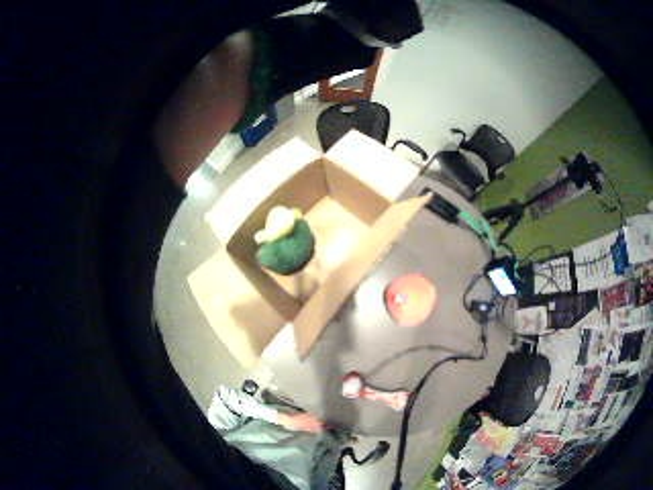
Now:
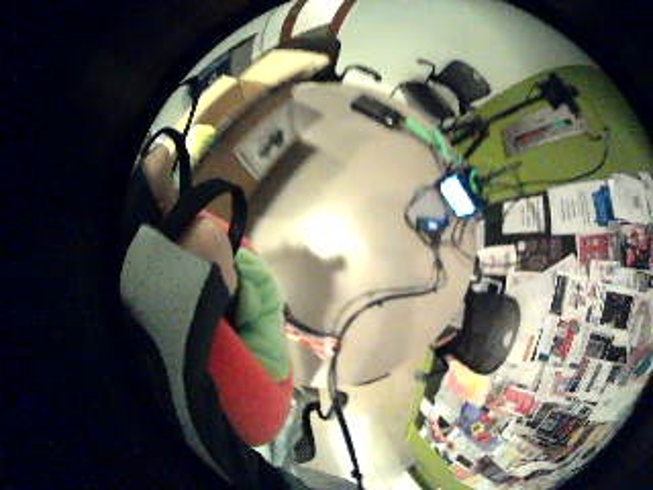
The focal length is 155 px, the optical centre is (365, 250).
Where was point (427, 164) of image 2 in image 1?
[477, 251]
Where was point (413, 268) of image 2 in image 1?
[466, 341]
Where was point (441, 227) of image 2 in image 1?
[489, 307]
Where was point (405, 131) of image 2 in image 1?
[460, 223]
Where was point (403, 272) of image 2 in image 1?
[458, 346]
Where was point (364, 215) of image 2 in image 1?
[433, 302]
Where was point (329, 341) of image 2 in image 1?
[401, 402]
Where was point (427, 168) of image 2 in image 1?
[477, 255]
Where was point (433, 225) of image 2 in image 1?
[484, 307]
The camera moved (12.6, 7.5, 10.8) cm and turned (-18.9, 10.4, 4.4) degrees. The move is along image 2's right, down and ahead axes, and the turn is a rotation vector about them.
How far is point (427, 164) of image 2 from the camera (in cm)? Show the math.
Match in image 1: (477, 251)
Lens distortion: too large to triangulate
Estimated depth ~ 42.4 cm
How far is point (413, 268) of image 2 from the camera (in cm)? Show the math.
Match in image 1: (466, 341)
Lens distortion: too large to triangulate
Estimated depth ~ 38.8 cm
